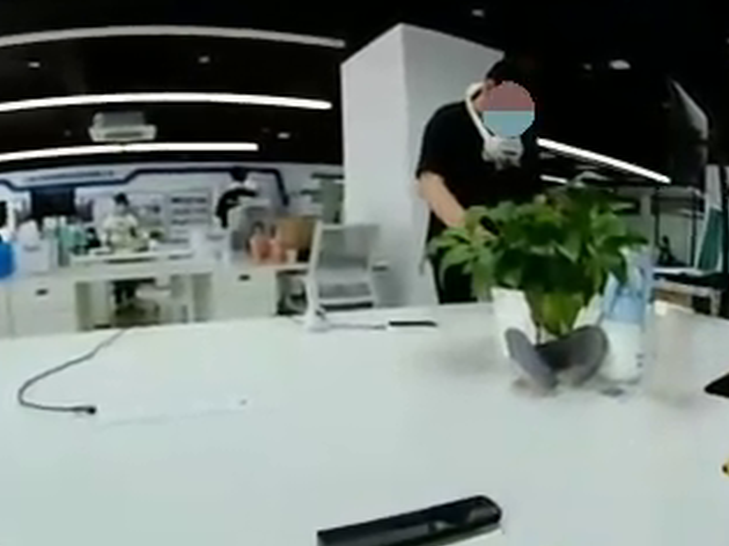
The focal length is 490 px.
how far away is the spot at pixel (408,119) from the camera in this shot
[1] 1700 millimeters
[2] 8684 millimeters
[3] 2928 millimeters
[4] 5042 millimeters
3
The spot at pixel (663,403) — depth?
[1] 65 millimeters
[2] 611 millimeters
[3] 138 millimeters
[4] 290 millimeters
2
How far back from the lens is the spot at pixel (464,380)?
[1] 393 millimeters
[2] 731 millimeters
2
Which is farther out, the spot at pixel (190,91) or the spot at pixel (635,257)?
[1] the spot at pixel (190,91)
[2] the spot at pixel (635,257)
1
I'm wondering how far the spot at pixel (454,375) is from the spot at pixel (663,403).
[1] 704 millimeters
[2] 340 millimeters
2
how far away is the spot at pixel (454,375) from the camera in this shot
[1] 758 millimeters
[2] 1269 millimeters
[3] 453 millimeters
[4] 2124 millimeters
1
